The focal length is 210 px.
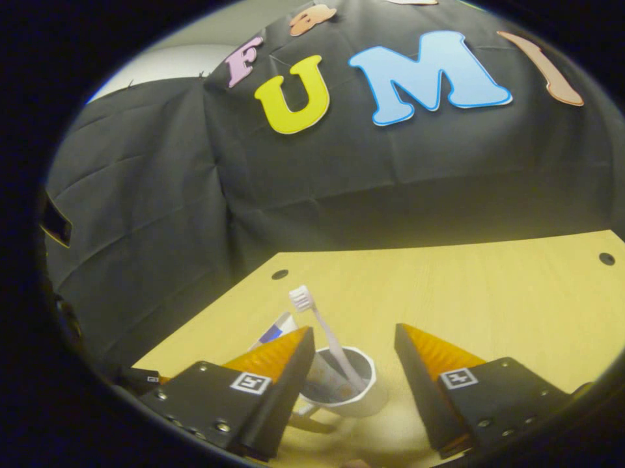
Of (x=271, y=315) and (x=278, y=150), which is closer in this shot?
(x=271, y=315)

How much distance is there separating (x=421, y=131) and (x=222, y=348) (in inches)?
26.98

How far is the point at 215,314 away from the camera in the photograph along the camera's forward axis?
0.487 metres

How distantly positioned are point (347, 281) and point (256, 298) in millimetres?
244

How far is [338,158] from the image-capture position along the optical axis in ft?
1.851

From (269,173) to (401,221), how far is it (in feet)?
1.684

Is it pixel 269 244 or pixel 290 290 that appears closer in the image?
pixel 290 290

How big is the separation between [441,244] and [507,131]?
0.371 metres

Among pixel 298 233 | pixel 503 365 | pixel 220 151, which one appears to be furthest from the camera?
pixel 220 151

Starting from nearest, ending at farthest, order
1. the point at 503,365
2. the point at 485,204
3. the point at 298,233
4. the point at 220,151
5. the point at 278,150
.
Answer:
the point at 503,365 → the point at 485,204 → the point at 278,150 → the point at 298,233 → the point at 220,151

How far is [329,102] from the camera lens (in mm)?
500

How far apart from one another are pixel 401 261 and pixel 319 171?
15.11 inches

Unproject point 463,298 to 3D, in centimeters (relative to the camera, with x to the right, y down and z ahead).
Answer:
(24.2, 12.0, 26.1)

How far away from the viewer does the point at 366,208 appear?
1.893 ft

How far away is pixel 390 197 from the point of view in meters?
0.515

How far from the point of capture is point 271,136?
0.675 meters

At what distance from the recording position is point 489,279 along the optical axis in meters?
0.269

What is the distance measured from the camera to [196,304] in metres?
0.895

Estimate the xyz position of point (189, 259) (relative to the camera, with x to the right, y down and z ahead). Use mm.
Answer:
(-605, 127, 881)

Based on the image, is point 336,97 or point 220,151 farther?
point 220,151

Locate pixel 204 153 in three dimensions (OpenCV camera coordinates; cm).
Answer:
(-57.1, -45.8, 89.7)

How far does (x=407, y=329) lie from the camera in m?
0.118

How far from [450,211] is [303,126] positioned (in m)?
0.523
